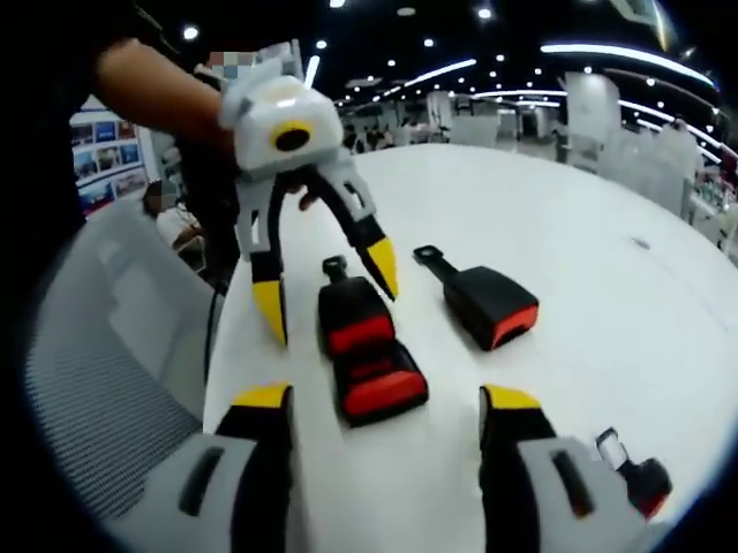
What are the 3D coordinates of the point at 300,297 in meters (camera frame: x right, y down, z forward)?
(-0.078, 0.016, 0.240)

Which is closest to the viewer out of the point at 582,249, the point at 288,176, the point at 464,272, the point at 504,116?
the point at 288,176

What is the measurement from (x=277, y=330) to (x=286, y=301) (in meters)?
0.07

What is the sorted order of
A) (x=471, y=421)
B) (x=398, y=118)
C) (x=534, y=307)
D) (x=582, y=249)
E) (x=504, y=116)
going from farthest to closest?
(x=398, y=118)
(x=504, y=116)
(x=582, y=249)
(x=534, y=307)
(x=471, y=421)

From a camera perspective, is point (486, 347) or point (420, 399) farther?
point (486, 347)

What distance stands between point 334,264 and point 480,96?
596.2cm

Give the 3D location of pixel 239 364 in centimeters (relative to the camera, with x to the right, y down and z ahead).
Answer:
(-11.8, 7.0, 17.6)

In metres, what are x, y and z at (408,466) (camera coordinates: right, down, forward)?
(0.017, 0.098, 0.103)

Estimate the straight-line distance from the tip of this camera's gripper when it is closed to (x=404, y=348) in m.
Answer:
0.03

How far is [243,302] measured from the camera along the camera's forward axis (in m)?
0.25

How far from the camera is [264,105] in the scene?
0.10m

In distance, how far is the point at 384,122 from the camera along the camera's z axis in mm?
4793

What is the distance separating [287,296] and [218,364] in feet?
0.34

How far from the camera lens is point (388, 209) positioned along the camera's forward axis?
1.363 feet

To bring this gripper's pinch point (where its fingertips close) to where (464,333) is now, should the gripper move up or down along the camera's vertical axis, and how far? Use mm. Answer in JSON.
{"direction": "up", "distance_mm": 23}

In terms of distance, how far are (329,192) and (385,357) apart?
0.420 ft

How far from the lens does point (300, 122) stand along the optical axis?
11.6cm

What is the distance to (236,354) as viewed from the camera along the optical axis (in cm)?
18.5

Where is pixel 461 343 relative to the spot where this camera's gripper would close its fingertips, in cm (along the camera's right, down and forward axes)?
(5.7, -1.7, 4.0)

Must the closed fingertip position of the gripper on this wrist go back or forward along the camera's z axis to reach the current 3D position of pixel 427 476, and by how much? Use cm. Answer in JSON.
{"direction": "back", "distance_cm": 2.9}

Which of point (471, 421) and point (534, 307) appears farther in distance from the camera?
point (534, 307)

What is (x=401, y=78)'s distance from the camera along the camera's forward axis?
13.437ft

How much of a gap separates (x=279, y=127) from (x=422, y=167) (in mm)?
685

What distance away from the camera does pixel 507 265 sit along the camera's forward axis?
9.12 inches

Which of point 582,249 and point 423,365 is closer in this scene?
point 423,365

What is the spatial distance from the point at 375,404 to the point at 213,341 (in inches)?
7.41

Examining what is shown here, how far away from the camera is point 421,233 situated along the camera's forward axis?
317 millimetres
